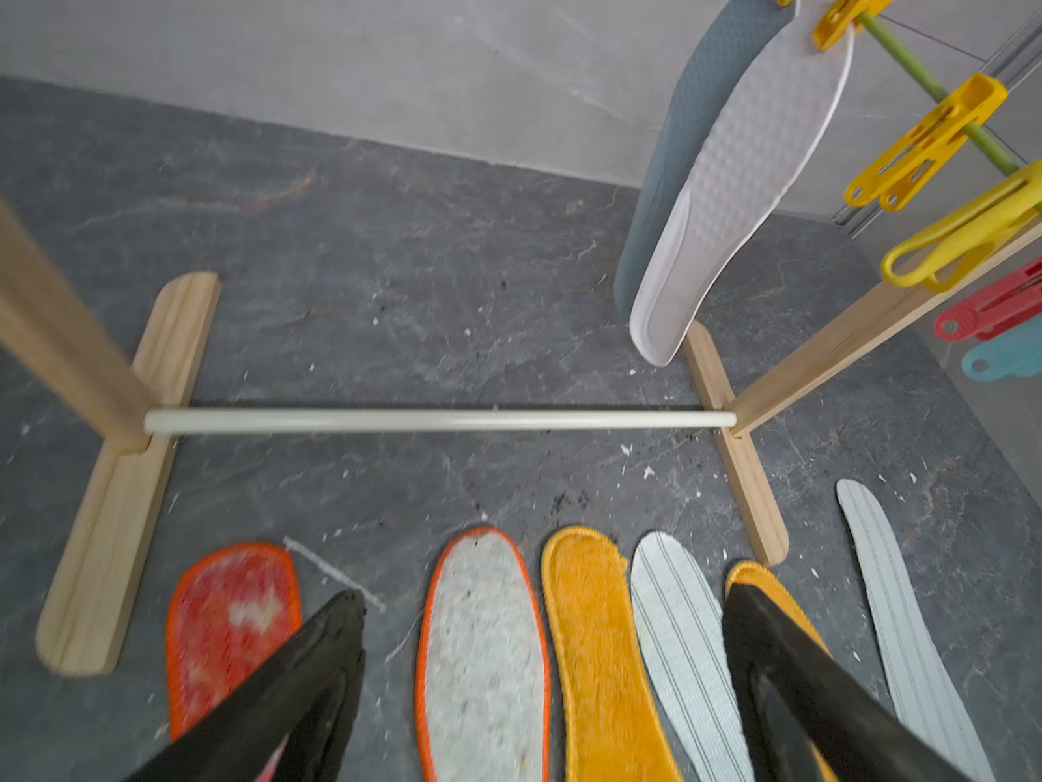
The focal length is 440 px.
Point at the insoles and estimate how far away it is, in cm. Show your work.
Pixel: (486, 649)
Edges: (418, 654), (546, 654)
Size in the image = 546 - 418 = 128 px
Real size: about 7.3 cm
Depth = focal length * real size / size in the image = 440 * 7.3 / 128 = 25.1 cm
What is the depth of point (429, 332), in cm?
35.8
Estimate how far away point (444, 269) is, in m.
0.396
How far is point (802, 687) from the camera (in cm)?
6.0
